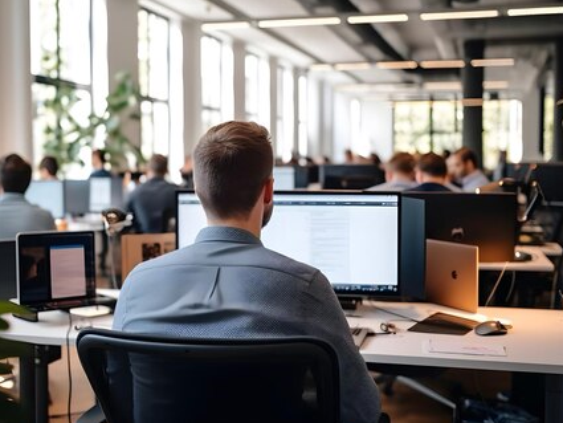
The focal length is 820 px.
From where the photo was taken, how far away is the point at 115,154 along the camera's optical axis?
31.4ft

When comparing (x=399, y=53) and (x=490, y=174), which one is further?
(x=399, y=53)

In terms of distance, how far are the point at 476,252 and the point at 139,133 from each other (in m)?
8.66

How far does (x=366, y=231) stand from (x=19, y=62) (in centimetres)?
623

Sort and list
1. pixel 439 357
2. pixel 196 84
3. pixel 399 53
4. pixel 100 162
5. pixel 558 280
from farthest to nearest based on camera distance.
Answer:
pixel 399 53
pixel 196 84
pixel 100 162
pixel 558 280
pixel 439 357

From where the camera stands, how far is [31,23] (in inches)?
328

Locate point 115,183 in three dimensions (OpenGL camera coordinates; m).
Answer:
(-1.68, 0.28, -8.21)

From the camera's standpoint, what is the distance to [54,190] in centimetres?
675

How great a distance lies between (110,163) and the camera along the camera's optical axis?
963cm

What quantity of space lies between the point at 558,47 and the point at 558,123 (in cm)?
184

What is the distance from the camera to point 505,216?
13.1ft

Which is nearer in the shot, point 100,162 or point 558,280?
point 558,280

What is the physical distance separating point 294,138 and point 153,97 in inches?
319

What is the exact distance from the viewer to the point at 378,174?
7785mm

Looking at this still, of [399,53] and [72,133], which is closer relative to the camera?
[72,133]

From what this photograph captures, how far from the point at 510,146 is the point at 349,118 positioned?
196 inches

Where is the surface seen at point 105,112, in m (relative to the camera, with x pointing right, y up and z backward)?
(-2.08, 1.17, -9.54)

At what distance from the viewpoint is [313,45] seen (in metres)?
16.2

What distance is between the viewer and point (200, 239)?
5.64 ft

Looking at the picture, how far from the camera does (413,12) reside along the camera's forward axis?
950 cm

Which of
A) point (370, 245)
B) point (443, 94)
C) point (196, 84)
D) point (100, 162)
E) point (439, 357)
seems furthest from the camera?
point (443, 94)

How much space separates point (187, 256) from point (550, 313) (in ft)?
6.05

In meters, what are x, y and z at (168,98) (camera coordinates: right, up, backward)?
(-1.77, 1.77, -12.74)
